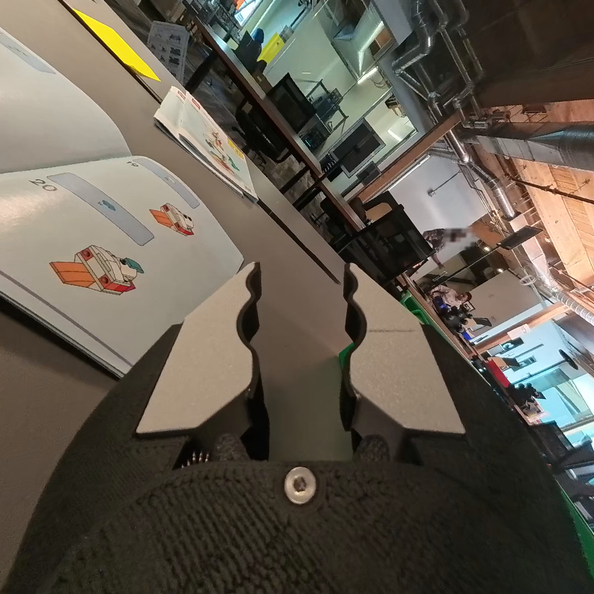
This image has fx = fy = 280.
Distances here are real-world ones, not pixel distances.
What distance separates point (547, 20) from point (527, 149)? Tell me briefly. It's about 47.6 in.
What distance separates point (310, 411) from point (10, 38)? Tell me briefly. It's about 13.3 in.
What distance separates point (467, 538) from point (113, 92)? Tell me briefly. It's about 15.5 in.
